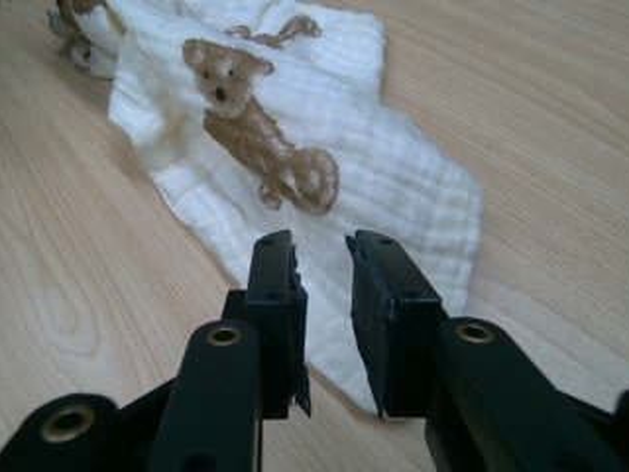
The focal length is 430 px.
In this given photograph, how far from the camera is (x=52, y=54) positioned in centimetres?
25.7

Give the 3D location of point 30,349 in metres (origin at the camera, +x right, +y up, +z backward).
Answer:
(-0.107, -0.043, -0.154)

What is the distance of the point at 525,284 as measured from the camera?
6.26 inches

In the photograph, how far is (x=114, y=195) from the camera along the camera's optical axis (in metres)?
0.191

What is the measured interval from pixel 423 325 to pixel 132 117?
16.6 centimetres

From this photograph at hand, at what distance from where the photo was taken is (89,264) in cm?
17.2

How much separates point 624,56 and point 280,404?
24.8 cm

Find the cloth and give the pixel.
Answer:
(303, 136)

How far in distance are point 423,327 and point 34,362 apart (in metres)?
0.149

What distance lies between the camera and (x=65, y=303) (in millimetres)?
163

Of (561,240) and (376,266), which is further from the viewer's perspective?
(561,240)

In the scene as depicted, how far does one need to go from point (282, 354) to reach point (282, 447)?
0.078 m

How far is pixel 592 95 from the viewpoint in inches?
8.18

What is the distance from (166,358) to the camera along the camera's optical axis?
15.0 centimetres

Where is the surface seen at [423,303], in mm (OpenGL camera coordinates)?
(18, -11, -72)

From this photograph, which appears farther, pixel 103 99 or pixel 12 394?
pixel 103 99

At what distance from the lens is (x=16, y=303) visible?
164mm

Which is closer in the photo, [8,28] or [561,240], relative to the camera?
[561,240]
